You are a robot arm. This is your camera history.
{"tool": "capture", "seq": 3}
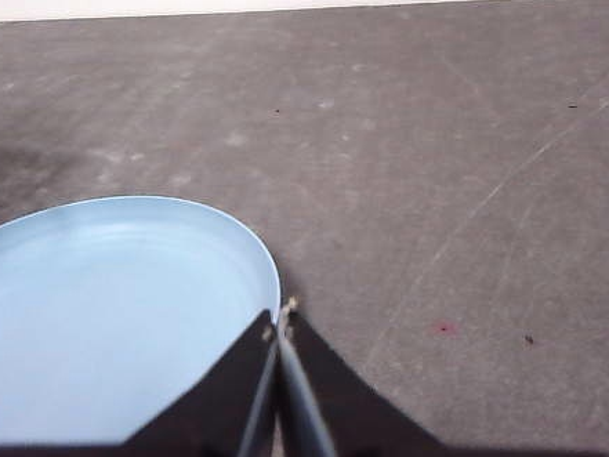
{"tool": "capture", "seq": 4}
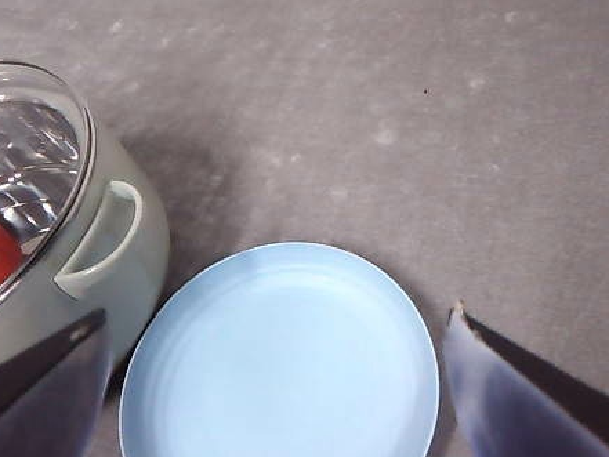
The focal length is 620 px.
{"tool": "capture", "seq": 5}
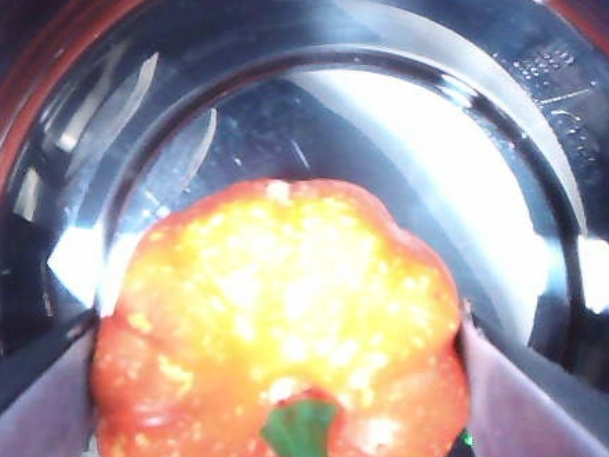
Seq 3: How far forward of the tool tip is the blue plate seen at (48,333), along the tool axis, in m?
0.153

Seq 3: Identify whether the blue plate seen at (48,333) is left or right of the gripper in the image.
left

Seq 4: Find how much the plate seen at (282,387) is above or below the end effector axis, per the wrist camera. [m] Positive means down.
0.181

